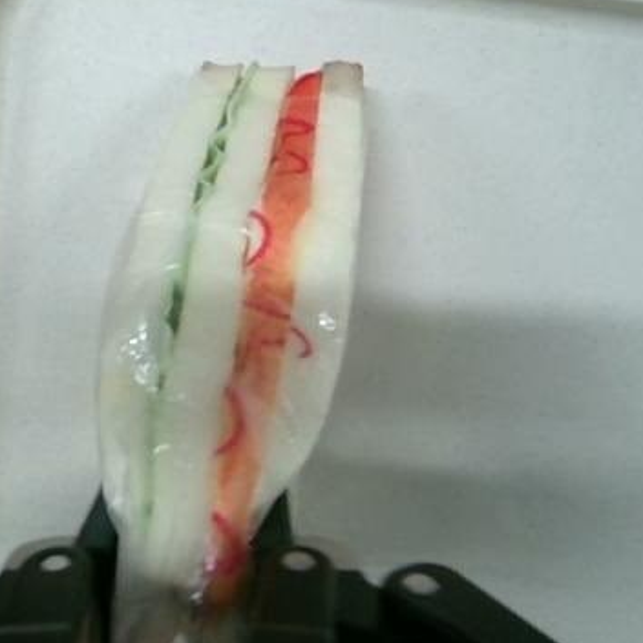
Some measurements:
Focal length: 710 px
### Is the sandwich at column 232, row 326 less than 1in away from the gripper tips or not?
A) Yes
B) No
B

